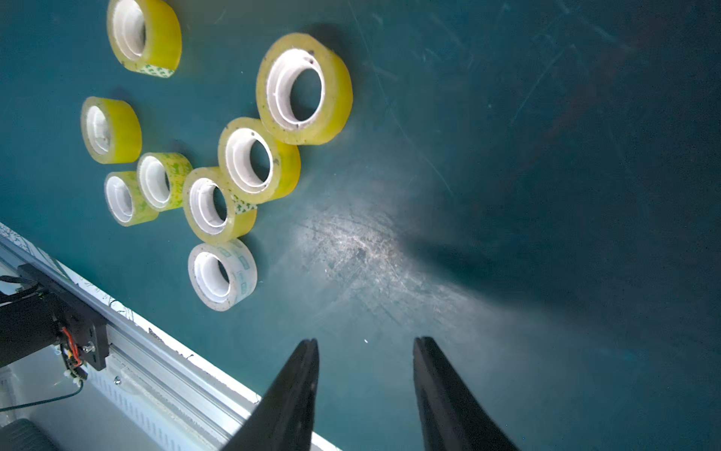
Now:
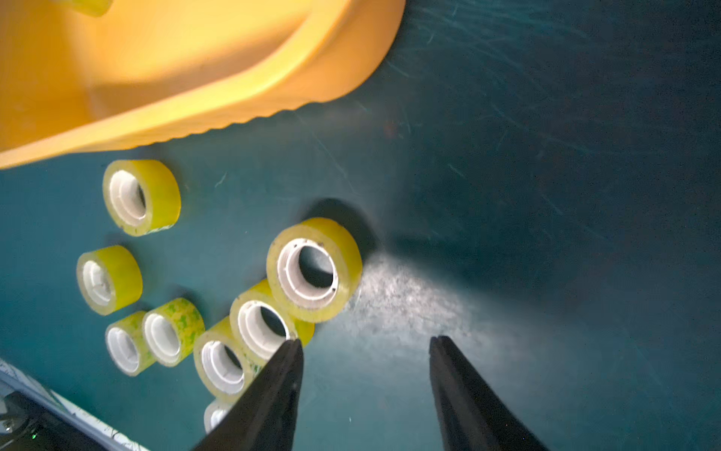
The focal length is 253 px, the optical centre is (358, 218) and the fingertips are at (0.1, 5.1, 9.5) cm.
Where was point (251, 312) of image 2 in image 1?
[239, 147]
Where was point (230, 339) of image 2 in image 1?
[217, 174]
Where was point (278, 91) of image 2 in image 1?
out of view
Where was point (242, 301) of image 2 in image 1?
[231, 130]
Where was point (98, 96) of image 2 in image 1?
out of view
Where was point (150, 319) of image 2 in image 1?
[146, 163]
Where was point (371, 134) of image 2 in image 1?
out of view
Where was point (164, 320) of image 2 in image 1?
[158, 165]
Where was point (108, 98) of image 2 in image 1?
out of view
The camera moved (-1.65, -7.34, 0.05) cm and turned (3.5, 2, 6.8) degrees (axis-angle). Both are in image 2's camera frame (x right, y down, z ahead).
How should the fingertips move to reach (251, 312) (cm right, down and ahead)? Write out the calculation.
Same point in image 1: (239, 147)
Lens distortion: small, but non-square pixels can throw off triangulation
Estimated depth ≈ 15.3 cm
Right of the camera ≈ -6.5 cm
Down from the camera ≈ 5.3 cm
From the fingertips = (right, down, depth) - fingertips = (-6.5, 5.3, 15.3) - (0.1, 5.1, 9.5) = (-6.6, 0.2, 5.8) cm
Would the fingertips close on that exact spot? no
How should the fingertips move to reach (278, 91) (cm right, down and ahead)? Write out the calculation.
Same point in image 1: out of view, so can't triangulate
Estimated depth ≈ 7.8 cm
Right of the camera ≈ -2.5 cm
Down from the camera ≈ -3.7 cm
From the fingertips = (right, down, depth) - fingertips = (-2.5, -3.7, 7.8) - (0.1, 5.1, 9.5) = (-2.6, -8.8, -1.7) cm
Would the fingertips close on that exact spot? no
